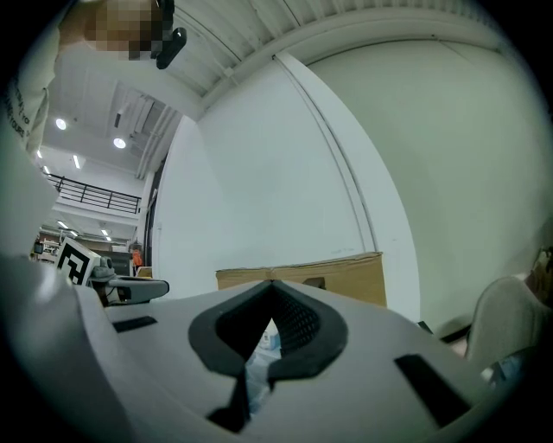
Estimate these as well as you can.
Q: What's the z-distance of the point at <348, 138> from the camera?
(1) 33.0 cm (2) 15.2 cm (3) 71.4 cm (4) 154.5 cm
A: 1
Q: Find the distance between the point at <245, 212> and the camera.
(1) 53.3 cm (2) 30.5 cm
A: 1
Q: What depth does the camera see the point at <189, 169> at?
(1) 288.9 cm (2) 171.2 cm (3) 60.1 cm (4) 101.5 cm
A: 4
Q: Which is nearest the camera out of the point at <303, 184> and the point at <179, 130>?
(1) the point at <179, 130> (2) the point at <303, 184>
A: 2
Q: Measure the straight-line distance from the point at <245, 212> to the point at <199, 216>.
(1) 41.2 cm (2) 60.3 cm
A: 1
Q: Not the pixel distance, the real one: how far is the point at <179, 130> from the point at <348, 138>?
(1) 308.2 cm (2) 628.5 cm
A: 1
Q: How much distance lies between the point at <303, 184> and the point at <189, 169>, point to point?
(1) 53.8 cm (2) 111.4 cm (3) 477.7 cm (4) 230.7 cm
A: 2
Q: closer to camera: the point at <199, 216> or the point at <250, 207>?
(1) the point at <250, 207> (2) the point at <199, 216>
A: 1
